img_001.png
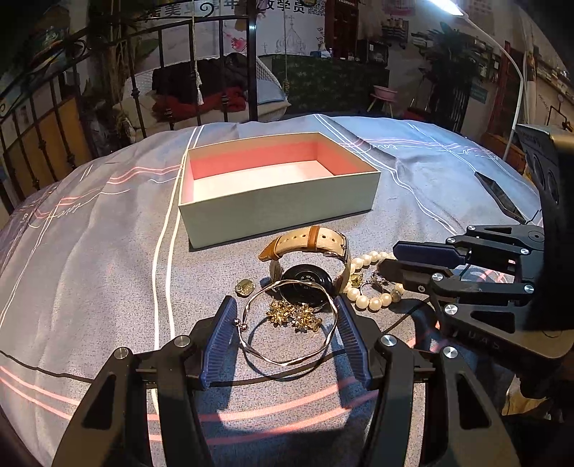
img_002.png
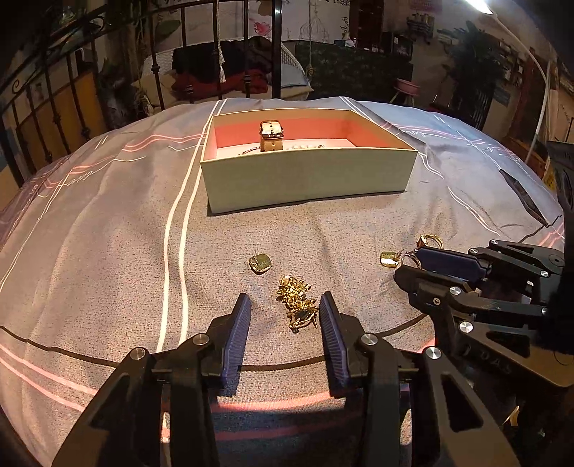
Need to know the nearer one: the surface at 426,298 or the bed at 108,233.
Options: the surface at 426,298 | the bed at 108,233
the surface at 426,298
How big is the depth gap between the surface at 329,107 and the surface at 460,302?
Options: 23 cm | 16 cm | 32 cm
32 cm
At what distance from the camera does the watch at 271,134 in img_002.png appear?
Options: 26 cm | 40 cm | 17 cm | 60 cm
17 cm
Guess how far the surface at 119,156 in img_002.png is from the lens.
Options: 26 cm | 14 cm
26 cm
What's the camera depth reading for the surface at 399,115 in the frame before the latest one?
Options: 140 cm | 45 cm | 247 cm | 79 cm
247 cm
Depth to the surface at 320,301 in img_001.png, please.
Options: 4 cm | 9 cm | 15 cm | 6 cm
15 cm
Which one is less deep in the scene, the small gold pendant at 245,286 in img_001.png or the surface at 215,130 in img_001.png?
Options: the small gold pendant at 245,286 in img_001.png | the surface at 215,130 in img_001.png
the small gold pendant at 245,286 in img_001.png
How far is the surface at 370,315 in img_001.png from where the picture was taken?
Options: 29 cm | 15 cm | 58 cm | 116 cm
15 cm
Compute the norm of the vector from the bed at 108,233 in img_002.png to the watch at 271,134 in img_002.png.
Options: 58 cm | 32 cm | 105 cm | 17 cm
17 cm
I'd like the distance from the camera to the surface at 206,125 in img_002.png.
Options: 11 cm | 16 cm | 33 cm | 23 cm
33 cm
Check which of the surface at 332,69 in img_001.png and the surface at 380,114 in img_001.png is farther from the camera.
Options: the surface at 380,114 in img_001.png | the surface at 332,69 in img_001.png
the surface at 380,114 in img_001.png
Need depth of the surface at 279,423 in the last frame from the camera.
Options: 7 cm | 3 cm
7 cm
